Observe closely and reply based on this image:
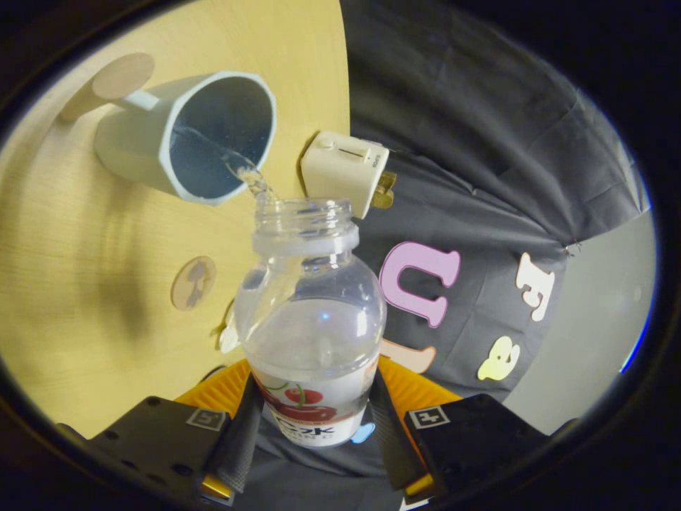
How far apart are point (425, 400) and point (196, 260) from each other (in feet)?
0.99

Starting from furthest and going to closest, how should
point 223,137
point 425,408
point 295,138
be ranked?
point 295,138, point 223,137, point 425,408

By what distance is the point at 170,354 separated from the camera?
0.887 feet

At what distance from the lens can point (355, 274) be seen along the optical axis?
0.09 meters

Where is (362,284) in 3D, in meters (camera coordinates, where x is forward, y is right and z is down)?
(0.093, 0.009, 0.013)

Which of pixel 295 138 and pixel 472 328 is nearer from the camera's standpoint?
pixel 295 138

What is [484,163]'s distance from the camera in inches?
29.42

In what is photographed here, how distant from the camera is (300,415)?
0.09m

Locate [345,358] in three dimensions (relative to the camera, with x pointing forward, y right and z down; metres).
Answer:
(0.084, 0.003, 0.047)

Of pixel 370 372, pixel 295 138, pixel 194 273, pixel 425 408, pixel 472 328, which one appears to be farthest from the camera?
pixel 472 328

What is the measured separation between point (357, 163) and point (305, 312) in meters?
0.40

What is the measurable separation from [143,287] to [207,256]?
0.12 metres

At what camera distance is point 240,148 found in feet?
0.39

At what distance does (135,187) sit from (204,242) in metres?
0.15

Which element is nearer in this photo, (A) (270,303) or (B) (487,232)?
(A) (270,303)

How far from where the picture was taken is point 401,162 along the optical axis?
3.071ft

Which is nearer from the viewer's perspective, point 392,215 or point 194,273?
point 194,273

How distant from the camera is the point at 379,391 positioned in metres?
0.10

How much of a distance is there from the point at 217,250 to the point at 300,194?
0.992 feet

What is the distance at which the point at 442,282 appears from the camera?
0.83 m

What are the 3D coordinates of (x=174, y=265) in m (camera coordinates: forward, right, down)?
(0.227, -0.196, 0.011)

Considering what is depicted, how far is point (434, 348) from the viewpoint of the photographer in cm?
76.6
